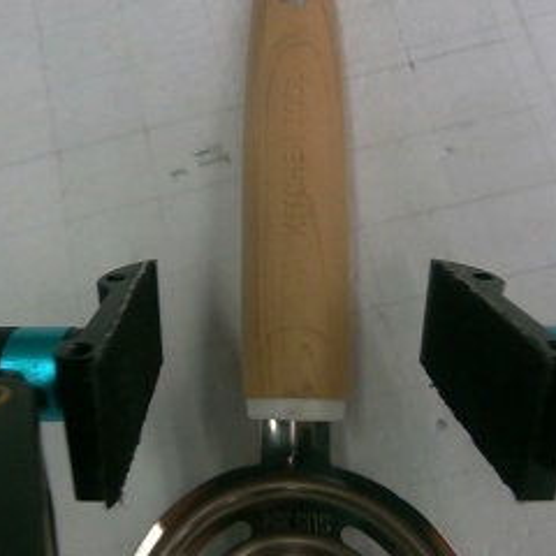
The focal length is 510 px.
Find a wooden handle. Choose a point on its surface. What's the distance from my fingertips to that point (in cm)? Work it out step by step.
Where the fingertips would meet: at (280, 306), depth ≈ 11.2 cm
Wooden handle: at (297, 267), depth ≈ 9.9 cm
Ahead = object depth − fingertip depth = 9.9 − 11.2 = -1.3 cm
Right of the fingertips ≈ 0.2 cm
Down from the fingertips ≈ -0.8 cm
Straight-line distance = √(ahead² + right² + down²) = √((-1.3)² + 0.2² + (-0.8)²) = 1.5 cm
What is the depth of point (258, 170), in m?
0.107
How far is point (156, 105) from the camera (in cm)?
13.3
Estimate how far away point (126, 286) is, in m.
0.085
